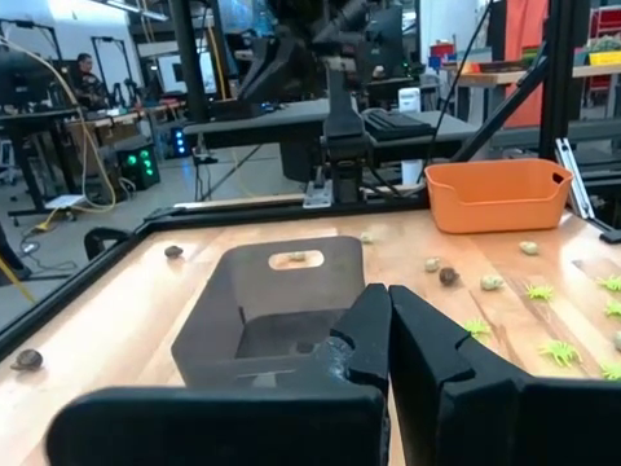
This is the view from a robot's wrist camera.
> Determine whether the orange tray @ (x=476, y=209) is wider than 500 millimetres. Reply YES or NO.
NO.
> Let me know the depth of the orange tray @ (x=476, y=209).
612 millimetres.
